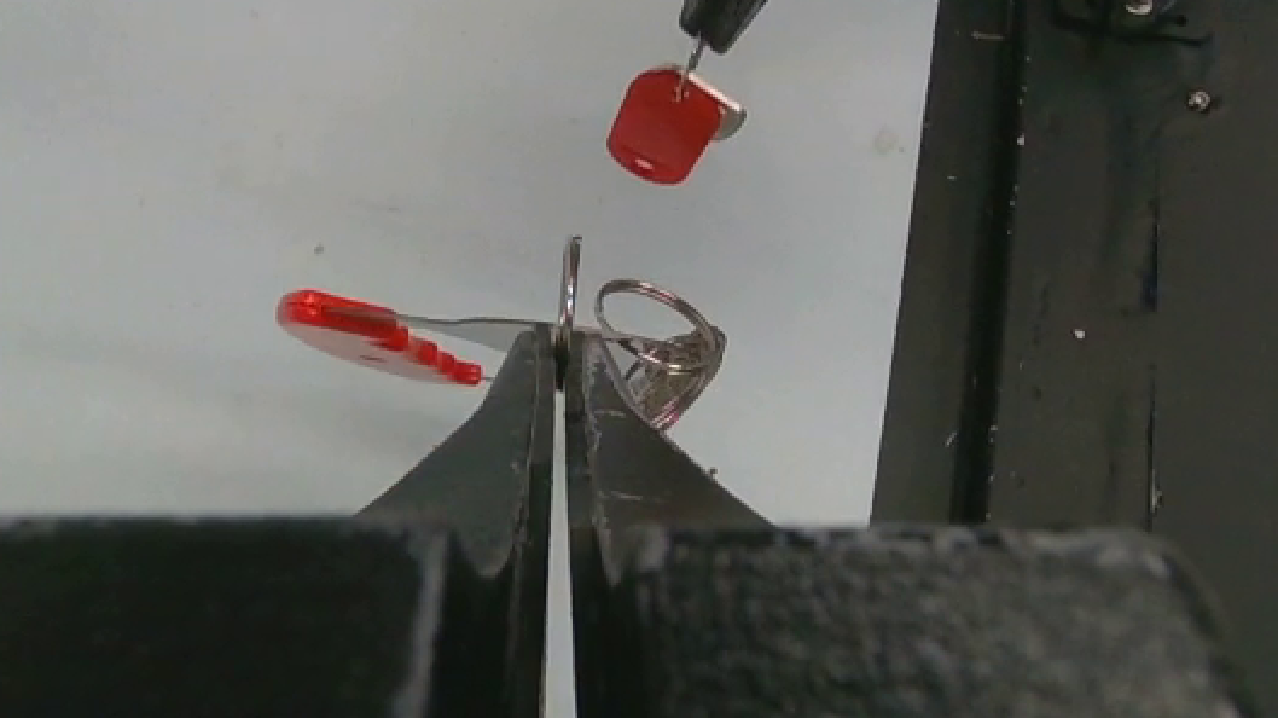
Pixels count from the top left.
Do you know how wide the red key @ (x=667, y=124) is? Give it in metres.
0.022

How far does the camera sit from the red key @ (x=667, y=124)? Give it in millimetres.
214

